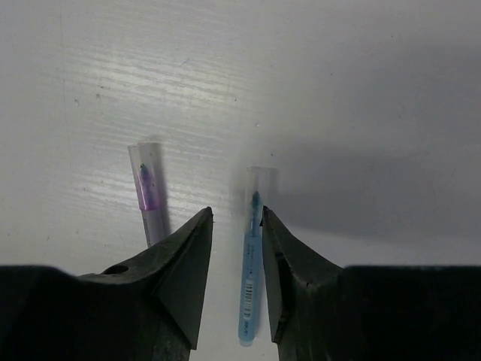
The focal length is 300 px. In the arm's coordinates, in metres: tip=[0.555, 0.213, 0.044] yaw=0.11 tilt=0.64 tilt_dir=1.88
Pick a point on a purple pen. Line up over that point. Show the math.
Purple pen: pixel (152, 207)
Going straight down, the gripper lands at: (242, 202)
Error right in the image ≈ -0.053 m
Error up in the image ≈ -0.004 m
Image right, in the arm's axes = (cos(yaw), sin(yaw)) = (cos(0.11), sin(0.11)) = (0.994, 0.110)
Image up, in the arm's axes = (-sin(yaw), cos(yaw)) = (-0.110, 0.994)
Move = error right * image right + error up * image up = -0.053 * (0.994, 0.110) + (-0.004) * (-0.110, 0.994) = (-0.052, -0.010) m
Target = tip + move = (0.555, 0.213) + (-0.052, -0.010) = (0.503, 0.203) m
Distance to move = sqrt((-0.052)^2 + (-0.010)^2) = 0.053 m
Lined up already (within 0.02 m)? 0.053 >= 0.02, so no
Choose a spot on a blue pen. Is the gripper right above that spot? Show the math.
Blue pen: pixel (249, 286)
Going straight down, the gripper lands at: (242, 202)
Error right in the image ≈ 0.005 m
Error up in the image ≈ -0.051 m
Image right, in the arm's axes = (cos(yaw), sin(yaw)) = (cos(0.11), sin(0.11)) = (0.994, 0.110)
Image up, in the arm's axes = (-sin(yaw), cos(yaw)) = (-0.110, 0.994)
Move = error right * image right + error up * image up = 0.005 * (0.994, 0.110) + (-0.051) * (-0.110, 0.994) = (0.011, -0.050) m
Target = tip + move = (0.555, 0.213) + (0.011, -0.050) = (0.566, 0.163) m
Distance to move = sqrt(0.011^2 + (-0.050)^2) = 0.051 m
Lined up (within 0.02 m)? 0.051 >= 0.02, so no
